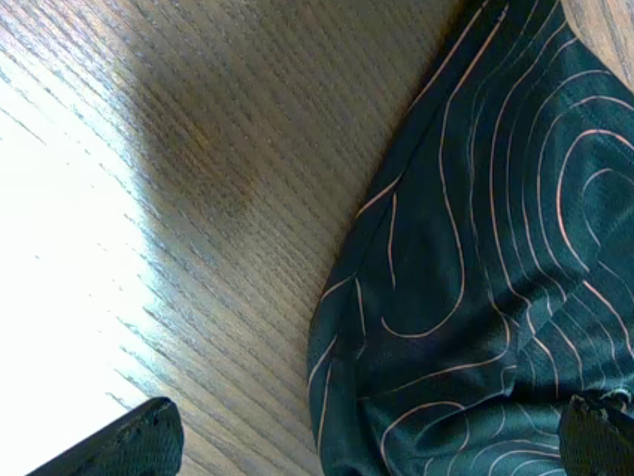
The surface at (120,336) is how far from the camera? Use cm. 16.1cm
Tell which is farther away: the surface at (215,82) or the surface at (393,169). The surface at (393,169)
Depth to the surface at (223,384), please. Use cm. 17.7cm
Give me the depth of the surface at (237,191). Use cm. 15.8cm
